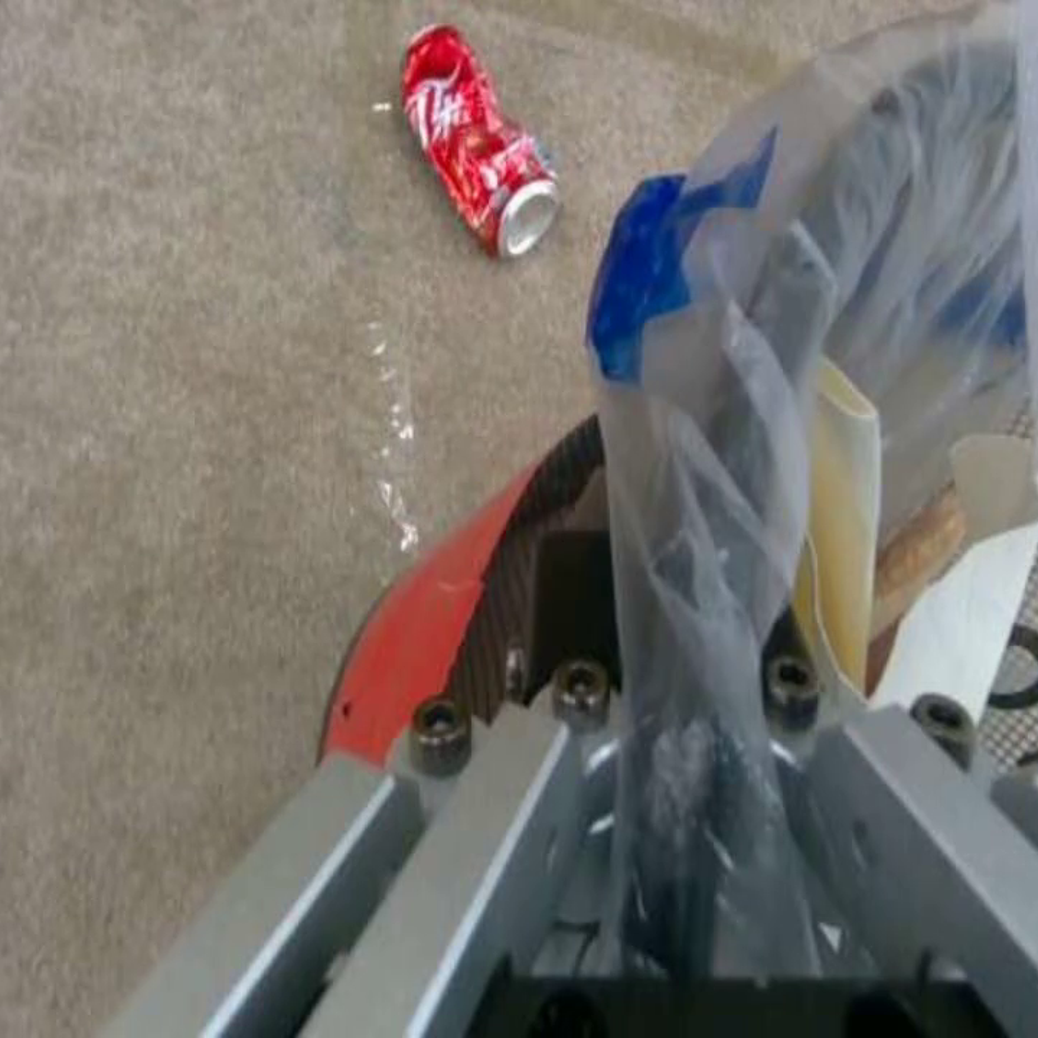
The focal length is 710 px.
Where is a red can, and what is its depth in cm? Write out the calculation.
Location: (490, 163)
Endpoints: (432, 165), (509, 119)
Span in pixels = sqrt((509 - 432)^2 + (165 - 119)^2) = 90 px
True span: about 6.1 cm
Depth = focal length * true span / span in pixels = 710 * 6.1 / 90 = 48.1 cm
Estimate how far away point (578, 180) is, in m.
0.57
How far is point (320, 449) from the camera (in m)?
0.44
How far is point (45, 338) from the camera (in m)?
0.40
